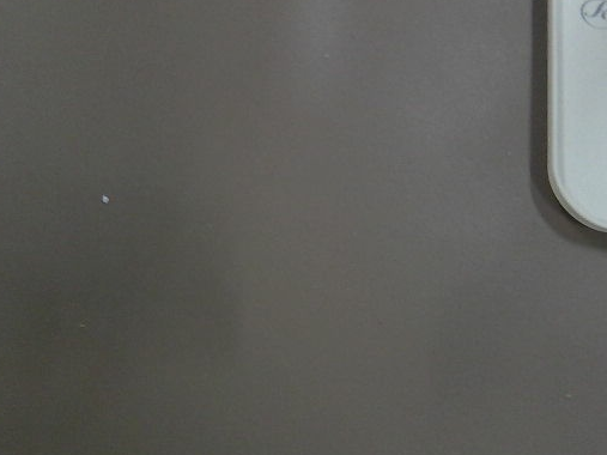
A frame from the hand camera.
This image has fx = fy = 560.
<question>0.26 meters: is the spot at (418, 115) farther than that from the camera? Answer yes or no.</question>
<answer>Yes</answer>
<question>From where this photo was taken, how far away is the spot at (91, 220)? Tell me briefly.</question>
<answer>Depth: 0.288 meters.</answer>
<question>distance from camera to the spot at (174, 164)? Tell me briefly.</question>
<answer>Maybe 0.305 meters.</answer>
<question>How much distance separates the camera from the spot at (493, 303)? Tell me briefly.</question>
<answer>0.309 meters.</answer>
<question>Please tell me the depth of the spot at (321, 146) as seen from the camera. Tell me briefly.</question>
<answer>Approximately 0.323 meters.</answer>
